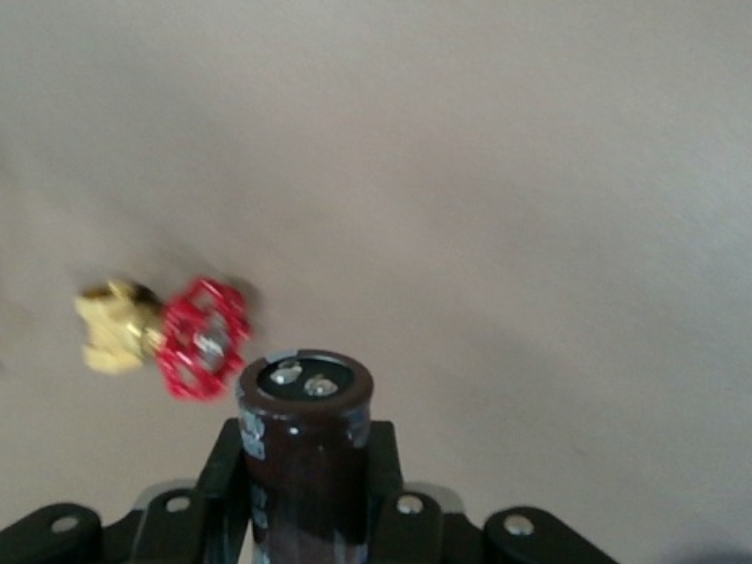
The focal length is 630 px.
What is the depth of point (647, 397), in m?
0.271
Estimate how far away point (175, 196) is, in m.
0.274
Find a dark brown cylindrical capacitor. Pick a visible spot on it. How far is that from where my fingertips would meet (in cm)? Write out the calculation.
Where the fingertips would meet: at (307, 477), depth ≈ 16.4 cm
Dark brown cylindrical capacitor: at (303, 399), depth ≈ 13.1 cm
Forward = object depth − fingertip depth = 13.1 − 16.4 = -3.3 cm
Right of the fingertips ≈ 0.1 cm
Down from the fingertips ≈ -2.9 cm
Distance = √(forward² + right² + down²) = √((-3.3)² + 0.1² + (-2.9)²) = 4.4 cm
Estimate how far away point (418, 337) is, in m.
0.277
